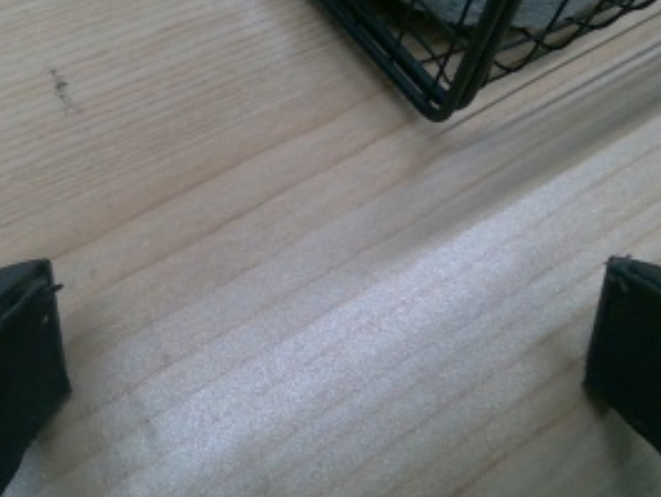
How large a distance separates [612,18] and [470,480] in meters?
0.119

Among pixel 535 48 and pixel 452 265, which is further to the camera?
pixel 535 48

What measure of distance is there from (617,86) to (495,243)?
56 millimetres

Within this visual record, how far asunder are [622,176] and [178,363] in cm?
10.3

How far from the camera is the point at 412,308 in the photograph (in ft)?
0.354

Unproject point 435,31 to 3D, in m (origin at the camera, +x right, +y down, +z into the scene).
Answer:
(0.026, -0.055, 0.142)

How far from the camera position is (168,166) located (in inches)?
4.60

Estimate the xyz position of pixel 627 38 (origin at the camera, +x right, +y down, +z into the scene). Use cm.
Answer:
(7.5, -5.3, 14.6)

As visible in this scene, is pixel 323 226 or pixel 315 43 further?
pixel 315 43

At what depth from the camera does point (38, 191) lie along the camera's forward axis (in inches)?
4.37

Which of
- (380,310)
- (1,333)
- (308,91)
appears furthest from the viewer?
(308,91)

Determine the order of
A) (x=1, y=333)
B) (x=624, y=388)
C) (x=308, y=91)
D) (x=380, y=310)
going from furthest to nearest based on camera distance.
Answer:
1. (x=308, y=91)
2. (x=380, y=310)
3. (x=624, y=388)
4. (x=1, y=333)

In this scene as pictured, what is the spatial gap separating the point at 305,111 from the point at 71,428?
0.084 meters

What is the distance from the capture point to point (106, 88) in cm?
12.5

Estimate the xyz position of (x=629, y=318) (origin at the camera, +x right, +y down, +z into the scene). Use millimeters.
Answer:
(43, 10, 83)

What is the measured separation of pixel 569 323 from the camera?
0.359 ft

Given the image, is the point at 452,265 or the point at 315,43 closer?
the point at 452,265

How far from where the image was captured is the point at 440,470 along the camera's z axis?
9.5cm

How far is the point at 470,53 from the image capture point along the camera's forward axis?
0.330ft

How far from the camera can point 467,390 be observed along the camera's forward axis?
0.102 meters

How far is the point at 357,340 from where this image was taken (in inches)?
4.09

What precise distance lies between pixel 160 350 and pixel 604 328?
75 mm

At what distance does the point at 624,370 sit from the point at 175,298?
0.251 feet
